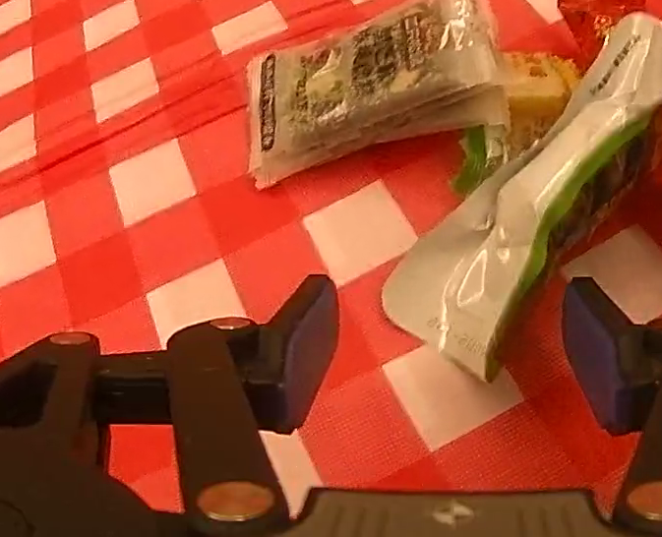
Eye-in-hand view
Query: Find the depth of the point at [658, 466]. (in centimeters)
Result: 6.7 centimeters.
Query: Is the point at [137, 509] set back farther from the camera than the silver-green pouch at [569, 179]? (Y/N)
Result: N.
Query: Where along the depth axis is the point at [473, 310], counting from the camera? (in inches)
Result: 6.6 inches.
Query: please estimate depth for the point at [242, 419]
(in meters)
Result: 0.083 meters.
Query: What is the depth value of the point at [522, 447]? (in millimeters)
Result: 174 millimeters.
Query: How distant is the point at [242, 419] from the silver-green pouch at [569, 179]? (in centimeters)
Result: 10.9 centimeters.
